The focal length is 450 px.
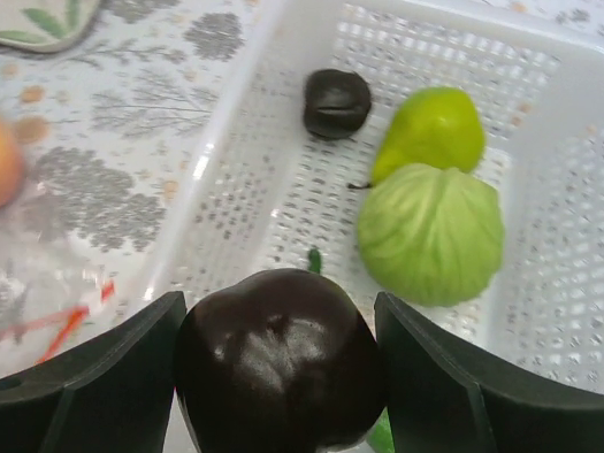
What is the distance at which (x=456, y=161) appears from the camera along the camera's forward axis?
1.116 feet

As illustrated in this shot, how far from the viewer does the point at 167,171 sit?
1.259 ft

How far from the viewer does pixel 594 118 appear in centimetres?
32.7

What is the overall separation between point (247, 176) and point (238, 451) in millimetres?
237

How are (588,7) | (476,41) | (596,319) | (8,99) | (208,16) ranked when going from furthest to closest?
(588,7)
(208,16)
(8,99)
(476,41)
(596,319)

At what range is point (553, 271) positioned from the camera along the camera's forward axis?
0.310m

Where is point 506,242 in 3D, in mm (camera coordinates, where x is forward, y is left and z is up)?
(371, -166, -13)

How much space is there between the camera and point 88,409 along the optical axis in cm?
7.3

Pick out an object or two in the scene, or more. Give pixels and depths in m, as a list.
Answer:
- basket (262, 184): 0.351 m
- green pear (435, 131): 0.333 m
- green pod (382, 439): 0.291 m
- round green fruit (430, 231): 0.279 m

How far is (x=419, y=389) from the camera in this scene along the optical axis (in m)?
0.100

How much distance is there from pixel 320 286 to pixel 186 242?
14.7 cm

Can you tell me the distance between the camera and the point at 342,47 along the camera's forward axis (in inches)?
14.49

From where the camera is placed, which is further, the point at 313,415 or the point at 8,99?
the point at 8,99

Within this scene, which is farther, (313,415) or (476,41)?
(476,41)

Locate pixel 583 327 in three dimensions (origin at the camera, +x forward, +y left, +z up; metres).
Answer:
(0.269, -0.167, -0.060)

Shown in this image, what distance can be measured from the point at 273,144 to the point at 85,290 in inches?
7.28

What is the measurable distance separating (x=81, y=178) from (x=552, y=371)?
1.241ft

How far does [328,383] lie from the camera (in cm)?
11.2
